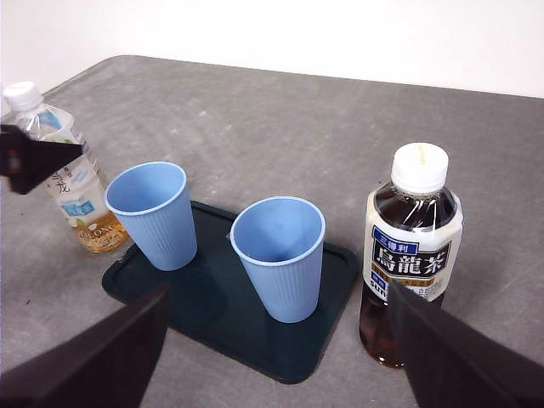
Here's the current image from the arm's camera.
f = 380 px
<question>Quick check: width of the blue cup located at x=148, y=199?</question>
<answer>Around 7.4 cm, I'd say.</answer>
